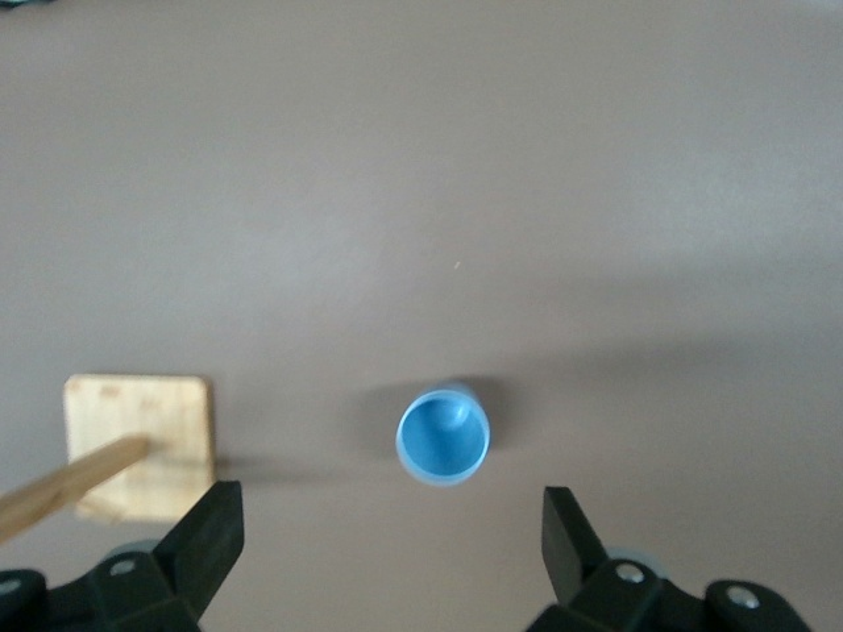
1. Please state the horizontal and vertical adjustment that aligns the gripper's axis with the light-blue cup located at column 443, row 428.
right 2.8 centimetres and down 8.3 centimetres
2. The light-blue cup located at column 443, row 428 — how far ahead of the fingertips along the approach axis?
36.9 centimetres
